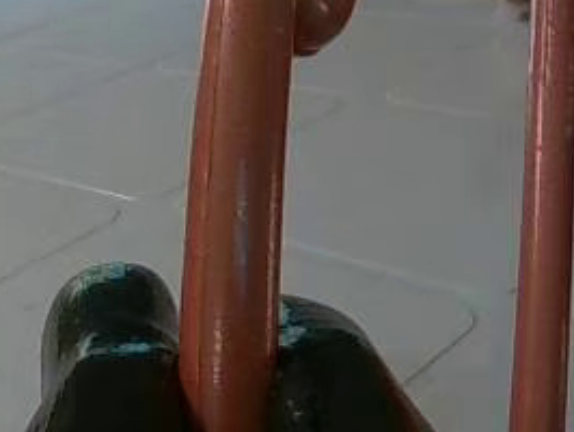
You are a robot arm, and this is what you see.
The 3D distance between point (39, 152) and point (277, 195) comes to 26.8cm.
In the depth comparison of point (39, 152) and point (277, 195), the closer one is point (277, 195).
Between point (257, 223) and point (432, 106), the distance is 27.1cm.
